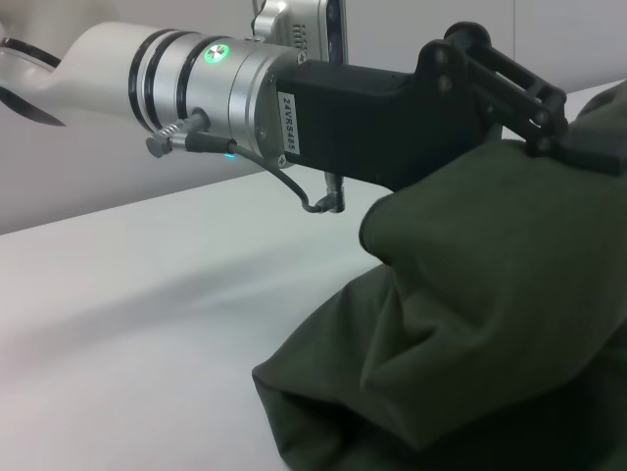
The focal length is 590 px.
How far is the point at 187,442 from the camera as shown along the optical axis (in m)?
0.331

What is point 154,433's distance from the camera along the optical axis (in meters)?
0.342

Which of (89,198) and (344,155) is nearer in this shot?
(344,155)

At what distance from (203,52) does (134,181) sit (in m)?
0.477

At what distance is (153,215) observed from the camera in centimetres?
68.3

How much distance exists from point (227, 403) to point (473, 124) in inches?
8.48

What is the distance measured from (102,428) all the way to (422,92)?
0.263 meters

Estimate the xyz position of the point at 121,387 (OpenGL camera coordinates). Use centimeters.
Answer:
(-12.8, -9.7, -38.7)

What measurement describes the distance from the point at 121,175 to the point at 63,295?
0.861 feet

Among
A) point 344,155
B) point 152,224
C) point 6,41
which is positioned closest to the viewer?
point 344,155

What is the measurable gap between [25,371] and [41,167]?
0.360m

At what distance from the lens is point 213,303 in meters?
0.471

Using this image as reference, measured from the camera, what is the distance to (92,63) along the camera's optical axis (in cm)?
33.8

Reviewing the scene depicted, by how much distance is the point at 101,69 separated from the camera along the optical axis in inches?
13.19

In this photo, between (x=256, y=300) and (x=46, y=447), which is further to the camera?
(x=256, y=300)

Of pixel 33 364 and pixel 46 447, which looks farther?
pixel 33 364

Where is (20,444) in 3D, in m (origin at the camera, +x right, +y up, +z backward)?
(-0.175, -0.121, -0.349)

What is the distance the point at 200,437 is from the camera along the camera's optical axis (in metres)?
0.334

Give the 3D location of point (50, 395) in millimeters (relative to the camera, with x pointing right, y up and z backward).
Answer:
(-174, -103, -388)

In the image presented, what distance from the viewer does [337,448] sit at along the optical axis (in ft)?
0.996

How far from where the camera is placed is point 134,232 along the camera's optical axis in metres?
0.643

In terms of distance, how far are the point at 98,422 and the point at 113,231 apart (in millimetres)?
333

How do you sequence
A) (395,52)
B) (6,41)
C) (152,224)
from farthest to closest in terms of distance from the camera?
(395,52)
(152,224)
(6,41)
